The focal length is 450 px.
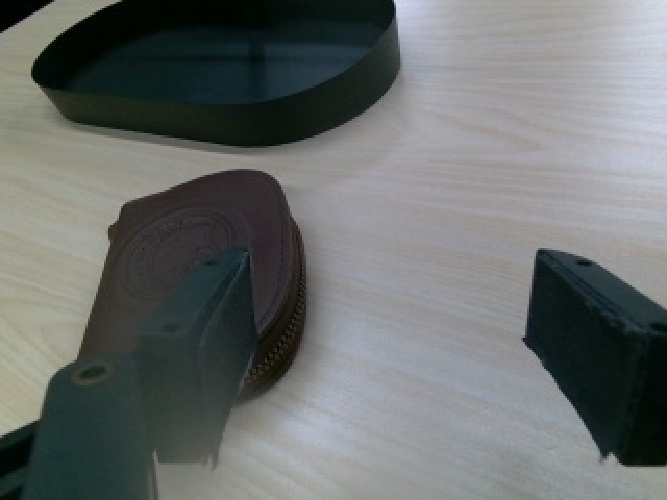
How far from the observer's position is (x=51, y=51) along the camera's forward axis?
14.77 inches

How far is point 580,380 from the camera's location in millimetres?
77

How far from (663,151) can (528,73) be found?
3.54 inches

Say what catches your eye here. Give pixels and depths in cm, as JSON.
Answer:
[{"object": "pouch", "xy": [203, 244], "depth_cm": 18.8}]

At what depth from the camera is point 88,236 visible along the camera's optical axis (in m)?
0.253

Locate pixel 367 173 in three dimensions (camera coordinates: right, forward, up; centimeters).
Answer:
(1.8, 23.3, 3.9)

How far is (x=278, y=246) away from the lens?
17.8 cm

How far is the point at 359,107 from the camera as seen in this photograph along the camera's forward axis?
10.43 inches

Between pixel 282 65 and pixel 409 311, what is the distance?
222 millimetres

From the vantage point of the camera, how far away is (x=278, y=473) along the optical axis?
150mm

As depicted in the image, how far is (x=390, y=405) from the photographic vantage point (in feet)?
0.510

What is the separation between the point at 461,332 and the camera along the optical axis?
0.166m

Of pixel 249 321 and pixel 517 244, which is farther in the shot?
pixel 517 244

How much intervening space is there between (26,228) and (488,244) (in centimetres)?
25.9

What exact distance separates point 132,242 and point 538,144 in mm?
195

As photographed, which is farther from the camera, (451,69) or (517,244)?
(451,69)

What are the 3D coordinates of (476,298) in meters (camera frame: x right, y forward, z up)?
(0.055, 0.173, -0.019)

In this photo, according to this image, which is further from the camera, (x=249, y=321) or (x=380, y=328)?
(x=380, y=328)
